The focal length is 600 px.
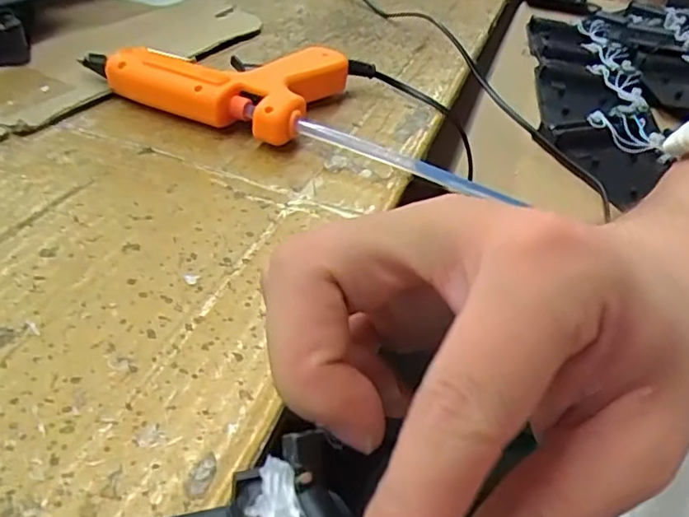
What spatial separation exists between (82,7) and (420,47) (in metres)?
0.269

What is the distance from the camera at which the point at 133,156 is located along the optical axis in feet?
1.011

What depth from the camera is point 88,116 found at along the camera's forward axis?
0.333 metres

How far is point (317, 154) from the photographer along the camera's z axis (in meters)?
0.335

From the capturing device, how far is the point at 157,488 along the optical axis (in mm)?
167

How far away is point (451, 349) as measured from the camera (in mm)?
119

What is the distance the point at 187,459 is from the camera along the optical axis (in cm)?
17.6

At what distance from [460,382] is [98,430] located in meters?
0.120

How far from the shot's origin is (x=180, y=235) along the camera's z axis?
257 mm

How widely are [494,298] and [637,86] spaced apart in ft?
1.854

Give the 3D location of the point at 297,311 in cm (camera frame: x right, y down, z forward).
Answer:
(-0.9, 1.1, 12.1)

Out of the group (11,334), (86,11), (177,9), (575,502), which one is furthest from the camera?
(177,9)

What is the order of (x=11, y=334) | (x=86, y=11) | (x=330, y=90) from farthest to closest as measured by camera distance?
(x=86, y=11) → (x=330, y=90) → (x=11, y=334)

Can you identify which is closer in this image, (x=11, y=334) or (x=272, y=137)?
(x=11, y=334)

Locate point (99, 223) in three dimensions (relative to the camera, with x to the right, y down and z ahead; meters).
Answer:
(-0.105, -0.015, 0.256)

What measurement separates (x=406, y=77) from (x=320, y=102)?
102 mm

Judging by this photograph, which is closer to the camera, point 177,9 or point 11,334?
point 11,334

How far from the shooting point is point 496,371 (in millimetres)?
112

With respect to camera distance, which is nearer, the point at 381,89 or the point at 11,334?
the point at 11,334

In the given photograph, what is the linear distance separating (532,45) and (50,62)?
0.560 meters

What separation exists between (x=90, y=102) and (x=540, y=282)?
0.304m

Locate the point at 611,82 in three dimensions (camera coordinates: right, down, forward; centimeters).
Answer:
(26.5, -17.5, 59.2)

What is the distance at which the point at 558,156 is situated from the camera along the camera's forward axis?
1.586ft
